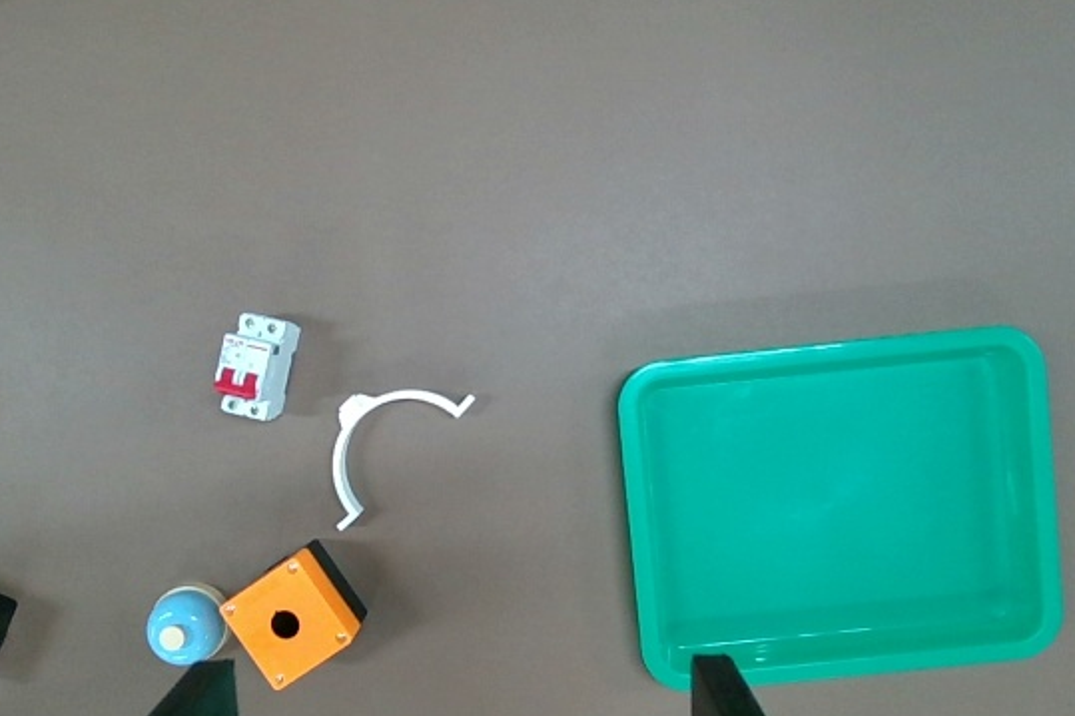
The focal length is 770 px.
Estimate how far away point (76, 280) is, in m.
0.64
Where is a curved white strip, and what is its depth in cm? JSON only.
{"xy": [358, 405], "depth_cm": 62.9}
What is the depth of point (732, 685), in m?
0.13
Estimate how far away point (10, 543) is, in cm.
65.1
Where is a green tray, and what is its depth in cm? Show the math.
Position in the image: (840, 505)
Edges: (631, 529), (1054, 488)
Size in pixels = sqrt((1054 - 631)**2 + (529 - 488)**2) = 425 px
Real size ~ 33.3 cm
Distance = focal length * real size / size in pixels = 770 * 33.3 / 425 = 60.3 cm
